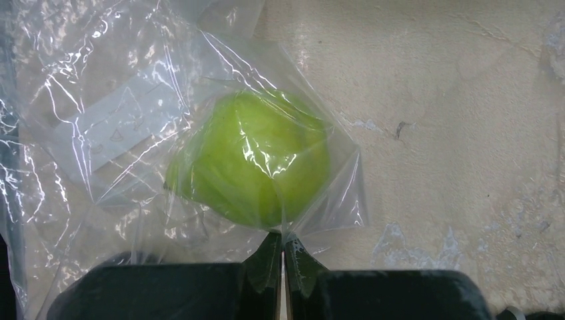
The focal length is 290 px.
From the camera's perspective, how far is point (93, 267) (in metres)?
0.195

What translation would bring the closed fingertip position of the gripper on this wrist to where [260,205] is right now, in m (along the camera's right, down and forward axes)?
(-0.012, -0.014, 0.008)

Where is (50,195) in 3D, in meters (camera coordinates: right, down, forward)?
(-0.160, 0.022, 0.193)

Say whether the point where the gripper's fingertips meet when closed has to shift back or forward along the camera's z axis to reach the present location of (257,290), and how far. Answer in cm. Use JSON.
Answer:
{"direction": "back", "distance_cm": 10.6}

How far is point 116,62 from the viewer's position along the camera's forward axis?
19.0cm

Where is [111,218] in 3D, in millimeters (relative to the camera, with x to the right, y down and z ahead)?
(-118, 37, 193)

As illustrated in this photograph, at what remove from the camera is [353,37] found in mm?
187

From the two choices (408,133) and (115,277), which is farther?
(408,133)

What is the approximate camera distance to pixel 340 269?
0.190 m

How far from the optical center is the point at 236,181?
0.502 feet

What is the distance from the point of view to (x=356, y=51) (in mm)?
187

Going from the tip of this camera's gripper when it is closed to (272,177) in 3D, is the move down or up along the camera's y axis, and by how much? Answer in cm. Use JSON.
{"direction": "up", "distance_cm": 2.9}

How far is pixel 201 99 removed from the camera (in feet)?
0.618

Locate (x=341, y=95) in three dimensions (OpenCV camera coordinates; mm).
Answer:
(35, -44, 187)

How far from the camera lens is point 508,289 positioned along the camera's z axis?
187mm

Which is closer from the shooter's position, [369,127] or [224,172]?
[224,172]

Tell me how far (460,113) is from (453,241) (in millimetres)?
83

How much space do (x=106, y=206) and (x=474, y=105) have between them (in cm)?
25.1

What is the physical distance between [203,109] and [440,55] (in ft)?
0.518

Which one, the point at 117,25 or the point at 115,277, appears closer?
the point at 115,277

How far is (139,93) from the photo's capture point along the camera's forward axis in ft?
0.624

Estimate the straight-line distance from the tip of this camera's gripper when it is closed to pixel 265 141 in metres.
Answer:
0.050

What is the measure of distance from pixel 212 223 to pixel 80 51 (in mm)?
144

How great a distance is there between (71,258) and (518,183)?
0.988 ft

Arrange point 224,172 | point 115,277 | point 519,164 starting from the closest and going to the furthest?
1. point 115,277
2. point 224,172
3. point 519,164

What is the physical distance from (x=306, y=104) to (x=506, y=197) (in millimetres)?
143

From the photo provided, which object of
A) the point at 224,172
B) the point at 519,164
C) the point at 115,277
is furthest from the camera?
the point at 519,164
